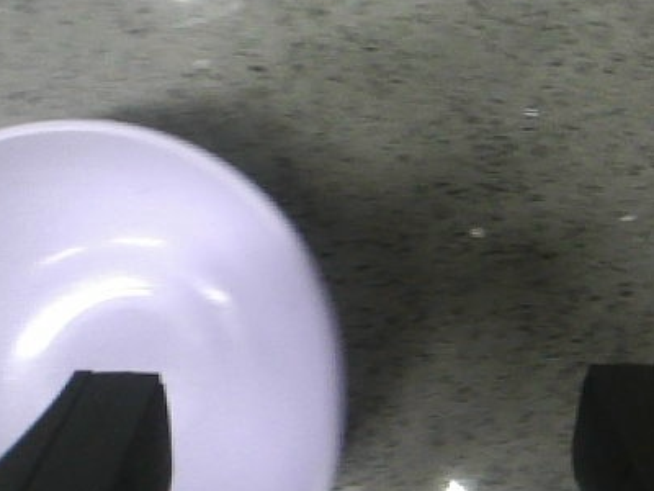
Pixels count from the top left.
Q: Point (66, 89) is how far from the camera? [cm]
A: That's 25.7 cm.
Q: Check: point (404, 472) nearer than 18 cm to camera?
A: No.
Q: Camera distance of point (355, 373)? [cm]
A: The depth is 24.1 cm.
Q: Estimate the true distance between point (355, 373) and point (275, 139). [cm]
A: approx 7.5 cm
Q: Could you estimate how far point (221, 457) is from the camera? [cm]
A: I'd estimate 21.8 cm.
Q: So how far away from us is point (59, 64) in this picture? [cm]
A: I'd estimate 25.8 cm.
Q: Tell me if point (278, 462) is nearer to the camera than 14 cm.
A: No.
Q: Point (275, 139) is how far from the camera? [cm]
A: About 25.0 cm.
